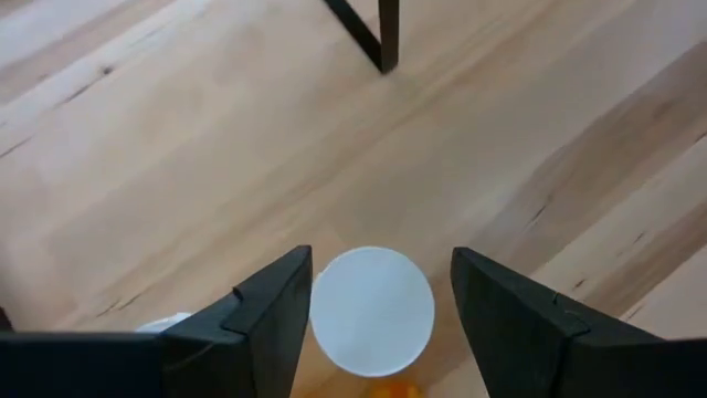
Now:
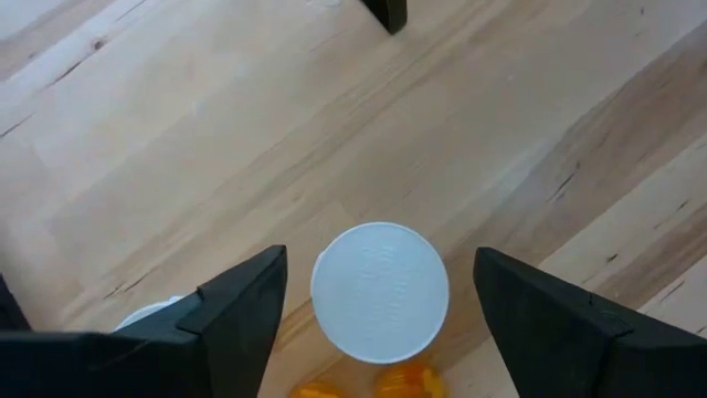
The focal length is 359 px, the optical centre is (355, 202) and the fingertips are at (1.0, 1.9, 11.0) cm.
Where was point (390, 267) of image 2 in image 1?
[382, 288]
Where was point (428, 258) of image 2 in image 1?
[415, 280]
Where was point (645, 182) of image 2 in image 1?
[608, 215]
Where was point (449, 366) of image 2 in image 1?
[432, 384]
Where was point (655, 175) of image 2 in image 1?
[617, 208]
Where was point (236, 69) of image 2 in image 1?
[238, 99]
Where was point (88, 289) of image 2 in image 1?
[82, 307]
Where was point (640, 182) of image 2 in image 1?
[603, 214]
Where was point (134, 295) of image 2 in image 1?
[128, 313]
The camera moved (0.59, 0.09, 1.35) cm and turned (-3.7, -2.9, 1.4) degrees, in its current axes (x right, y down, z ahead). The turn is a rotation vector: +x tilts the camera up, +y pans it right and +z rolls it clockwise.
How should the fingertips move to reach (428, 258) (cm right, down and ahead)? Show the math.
Same point in image 1: (415, 280)
Lens distortion: small
Without the rotation = (415, 280) rotated by (3.7, 2.9, -1.4) degrees = (435, 255)
Shift in x = 435 - 428 = 7 px, too small to triangulate
Depth by eye ≈ 9.6 cm
Right of the camera = (x - centre x) × depth / focal length = (428 - 355) × 9.6 / 359 = 2.0 cm
Down from the camera = (y - centre y) × depth / focal length = (258 - 202) × 9.6 / 359 = 1.5 cm
Offset = (right, down, depth) - fingertips = (2.0, 1.5, 9.6) - (1.0, 1.9, 11.0) = (1.0, -0.4, -1.4) cm
If I closed now, would that point be between the fingertips? yes
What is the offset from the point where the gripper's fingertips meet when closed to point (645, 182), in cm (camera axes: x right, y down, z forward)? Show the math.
Same point in image 1: (608, 215)
Lens distortion: small
Without the rotation = (608, 215) rotated by (3.7, 2.9, -1.4) degrees = (636, 185)
Shift in x = 636 - 645 = -9 px, too small to triangulate
Depth by eye ≈ 18.6 cm
Right of the camera ≈ 15.2 cm
Down from the camera ≈ -1.0 cm
Offset = (right, down, depth) - fingertips = (15.2, -1.0, 18.6) - (1.0, 1.9, 11.0) = (14.2, -2.9, 7.6) cm
If I closed now, would that point be between the fingertips? no
